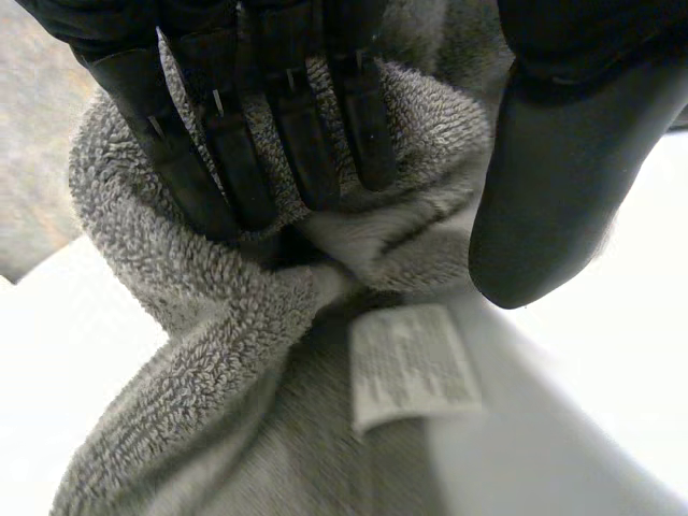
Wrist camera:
### What's the depth to the spot at x=39, y=274 (centimeters)?
54.5 cm

### Find the distance between the spot at x=32, y=90 and the camera. Answer in centimeters.
52.5 cm

### At what distance from the camera does the spot at x=62, y=220 appear (centimeters)?
59.2 cm

### How far away from the viewer does the spot at x=2, y=181 sit (centimeters)?
54.9 cm

### The spot at x=70, y=229 — depth (centimeters)?
59.9 cm

### Give me the direct distance from the spot at x=62, y=220 to the spot at x=2, y=181. Answer in centimeters.
8.2 cm

### Does the gap between the lens and the spot at x=75, y=76 exceed 110 cm? (Y/N)
N

